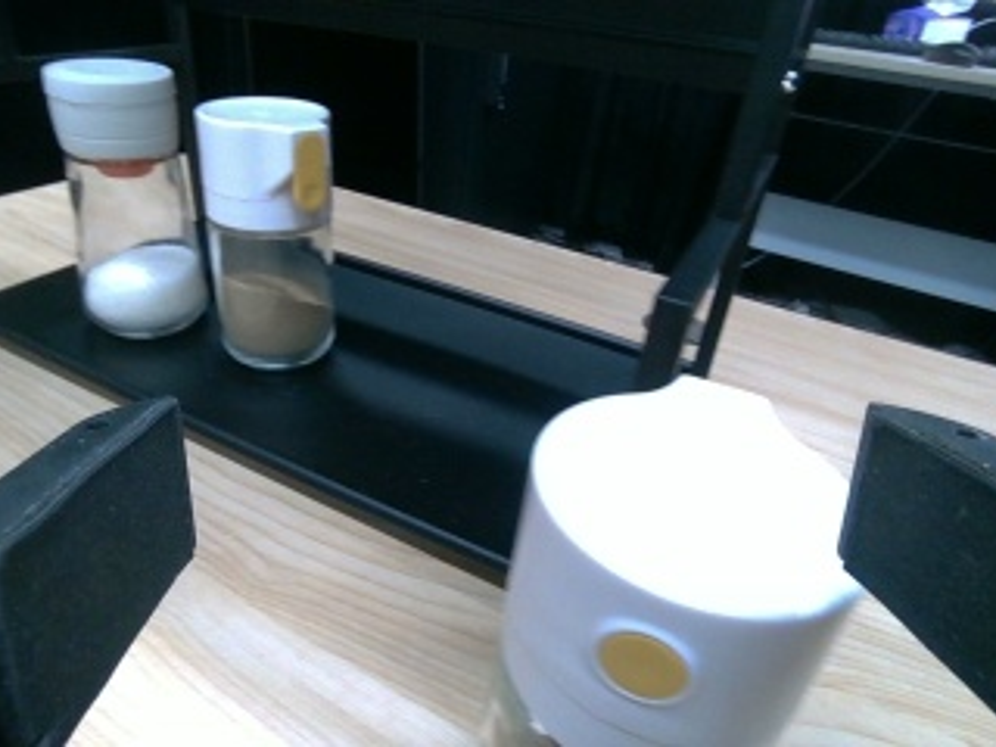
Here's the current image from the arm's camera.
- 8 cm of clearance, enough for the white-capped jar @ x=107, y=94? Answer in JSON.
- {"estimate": true}
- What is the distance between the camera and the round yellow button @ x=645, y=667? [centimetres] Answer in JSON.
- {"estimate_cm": 10.5}
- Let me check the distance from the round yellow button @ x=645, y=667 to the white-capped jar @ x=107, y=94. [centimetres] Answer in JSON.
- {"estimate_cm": 32.1}
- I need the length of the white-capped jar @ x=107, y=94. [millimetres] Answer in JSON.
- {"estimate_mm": 138}
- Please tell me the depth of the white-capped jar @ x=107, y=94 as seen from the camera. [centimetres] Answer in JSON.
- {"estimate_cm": 30.3}
